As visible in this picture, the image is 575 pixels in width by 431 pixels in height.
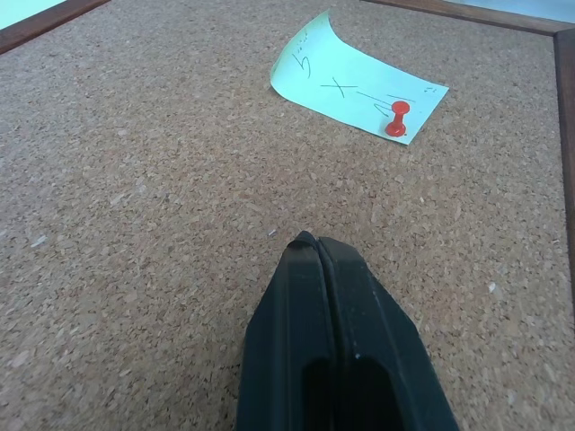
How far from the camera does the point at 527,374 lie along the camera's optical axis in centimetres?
8.7

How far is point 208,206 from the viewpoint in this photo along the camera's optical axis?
118 mm

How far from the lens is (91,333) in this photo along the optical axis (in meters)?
0.091

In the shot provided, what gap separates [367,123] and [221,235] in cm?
8.0

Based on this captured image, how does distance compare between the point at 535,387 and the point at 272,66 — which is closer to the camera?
the point at 535,387

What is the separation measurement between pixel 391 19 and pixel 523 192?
0.476 ft

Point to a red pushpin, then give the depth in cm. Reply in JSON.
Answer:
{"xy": [395, 119], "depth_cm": 14.1}

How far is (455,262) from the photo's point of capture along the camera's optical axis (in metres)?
0.107

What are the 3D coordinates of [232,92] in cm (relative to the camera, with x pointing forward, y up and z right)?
(16.1, 5.7, -2.5)

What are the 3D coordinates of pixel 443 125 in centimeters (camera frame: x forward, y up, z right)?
(15.0, 3.9, 6.6)

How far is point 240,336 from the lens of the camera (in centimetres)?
9.1

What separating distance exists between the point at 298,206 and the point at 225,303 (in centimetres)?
4.1

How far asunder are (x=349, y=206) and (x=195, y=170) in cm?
5.7

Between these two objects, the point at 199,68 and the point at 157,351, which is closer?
the point at 157,351

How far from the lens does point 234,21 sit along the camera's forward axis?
20.7 cm

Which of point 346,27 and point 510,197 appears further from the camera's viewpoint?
point 346,27

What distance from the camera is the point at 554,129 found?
0.492 ft

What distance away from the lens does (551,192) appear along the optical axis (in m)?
0.127
